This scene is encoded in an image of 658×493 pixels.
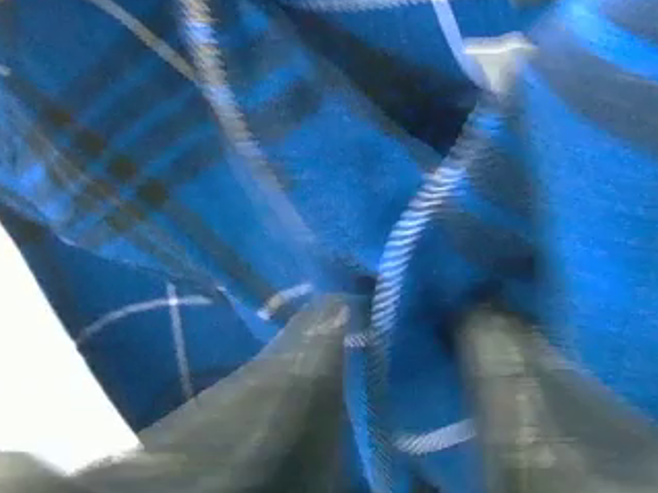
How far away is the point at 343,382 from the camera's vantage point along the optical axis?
13.2 cm

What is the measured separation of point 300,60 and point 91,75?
0.056 m

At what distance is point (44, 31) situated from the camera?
6.63 inches

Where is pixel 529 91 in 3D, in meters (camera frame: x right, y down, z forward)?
(0.028, -0.021, 0.110)

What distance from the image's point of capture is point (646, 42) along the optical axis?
0.101 m

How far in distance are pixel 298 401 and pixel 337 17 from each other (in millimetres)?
82

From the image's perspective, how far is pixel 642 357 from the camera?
114 millimetres

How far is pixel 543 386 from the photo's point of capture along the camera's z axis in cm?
9.5

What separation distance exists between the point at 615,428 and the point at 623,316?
0.034m

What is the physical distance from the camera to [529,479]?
7.2cm

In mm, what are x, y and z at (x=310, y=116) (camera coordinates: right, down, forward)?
(-3, -22, 139)

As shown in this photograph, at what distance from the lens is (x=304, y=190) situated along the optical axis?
0.459ft

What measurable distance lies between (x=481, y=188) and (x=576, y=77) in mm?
21

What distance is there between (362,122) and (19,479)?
0.368ft

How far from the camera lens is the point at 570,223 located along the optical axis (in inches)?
4.38

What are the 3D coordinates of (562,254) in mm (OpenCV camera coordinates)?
(33, 1, 113)

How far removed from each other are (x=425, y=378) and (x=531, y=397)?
0.043m

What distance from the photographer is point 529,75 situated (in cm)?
11.0
